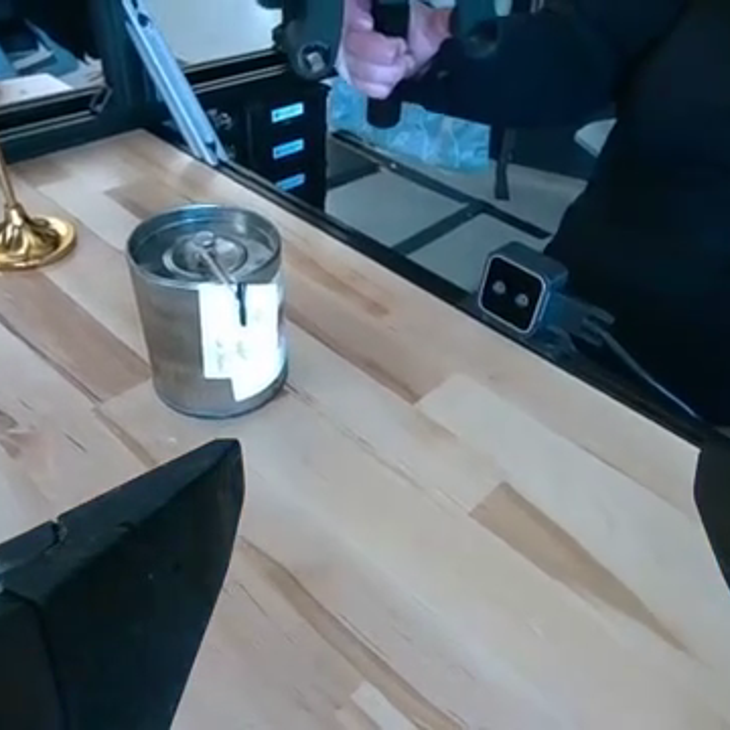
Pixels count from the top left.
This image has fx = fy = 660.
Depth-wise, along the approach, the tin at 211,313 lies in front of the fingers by 209 millimetres.
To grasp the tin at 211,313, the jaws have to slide left.
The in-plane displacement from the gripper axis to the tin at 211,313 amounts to 109 millimetres left and 27 millimetres down.
